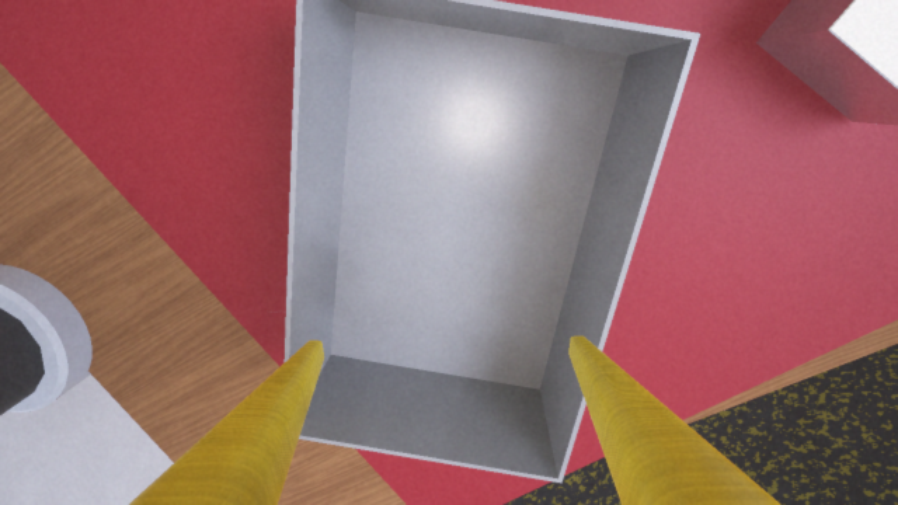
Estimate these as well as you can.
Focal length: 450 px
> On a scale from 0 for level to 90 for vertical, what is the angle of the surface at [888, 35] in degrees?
0 deg
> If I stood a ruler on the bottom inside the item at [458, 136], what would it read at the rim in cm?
7 cm
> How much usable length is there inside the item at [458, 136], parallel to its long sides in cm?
18 cm
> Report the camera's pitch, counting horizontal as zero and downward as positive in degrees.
70 deg
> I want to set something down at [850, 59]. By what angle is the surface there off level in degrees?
89 deg
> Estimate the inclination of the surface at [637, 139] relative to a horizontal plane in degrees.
90 deg
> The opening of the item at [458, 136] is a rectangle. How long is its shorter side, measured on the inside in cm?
12 cm
